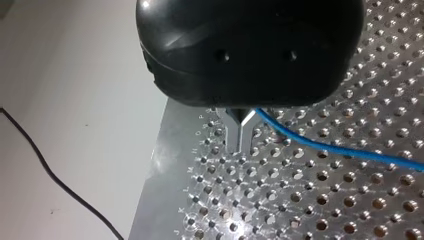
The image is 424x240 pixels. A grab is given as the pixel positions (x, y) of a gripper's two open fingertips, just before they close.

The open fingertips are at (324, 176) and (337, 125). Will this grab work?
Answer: Yes

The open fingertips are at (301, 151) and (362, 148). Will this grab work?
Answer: No

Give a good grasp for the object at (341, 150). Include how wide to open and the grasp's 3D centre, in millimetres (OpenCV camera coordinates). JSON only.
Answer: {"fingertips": [[330, 166], [337, 135]], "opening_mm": 29, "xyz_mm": [101, 20, 258]}

